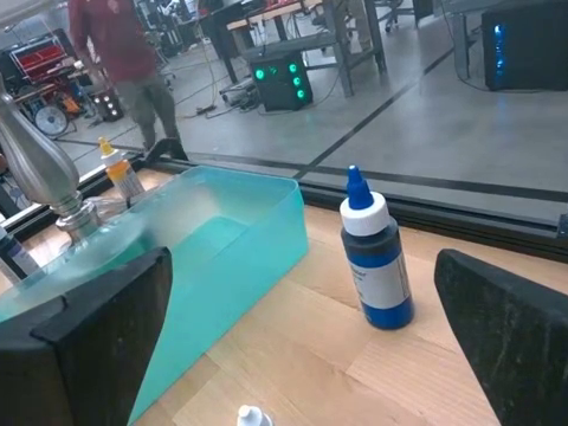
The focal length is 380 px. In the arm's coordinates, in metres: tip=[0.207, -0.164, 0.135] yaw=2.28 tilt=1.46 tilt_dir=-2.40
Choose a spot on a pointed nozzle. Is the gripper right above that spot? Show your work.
Pointed nozzle: pixel (360, 192)
Spot straight below the gripper: below the image
Offset right in the image ≈ 0.033 m
Offset up in the image ≈ 0.115 m
Image right, in the arm's axes = (cos(yaw), sin(yaw)) = (cos(2.28), sin(2.28)) = (-0.651, 0.759)
Image up, in the arm's axes = (-sin(yaw), cos(yaw)) = (-0.759, -0.651)
Move = offset right × image right + offset up × image up = 0.033 × (-0.651, 0.759) + 0.115 × (-0.759, -0.651) = (-0.109, -0.050) m
Goal = tip + move = (0.207, -0.164) + (-0.109, -0.050) = (0.098, -0.214) m
Length of the move = √((-0.109)² + (-0.050)²) = 0.120 m
Lined up (within 0.02 m)? 0.120 ≥ 0.02, so no
